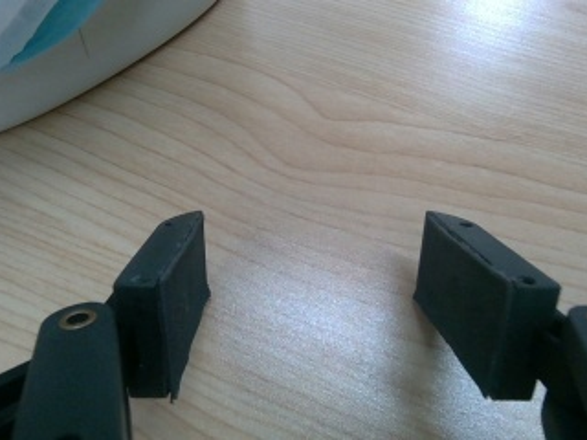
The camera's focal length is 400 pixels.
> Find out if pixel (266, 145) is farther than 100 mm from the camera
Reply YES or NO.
YES.
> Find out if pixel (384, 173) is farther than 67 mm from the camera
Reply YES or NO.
YES.
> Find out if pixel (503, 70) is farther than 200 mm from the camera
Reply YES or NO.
NO.
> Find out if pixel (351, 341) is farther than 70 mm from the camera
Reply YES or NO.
YES.
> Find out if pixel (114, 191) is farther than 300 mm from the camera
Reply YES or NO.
NO.
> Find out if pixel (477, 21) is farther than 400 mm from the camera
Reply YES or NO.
NO.
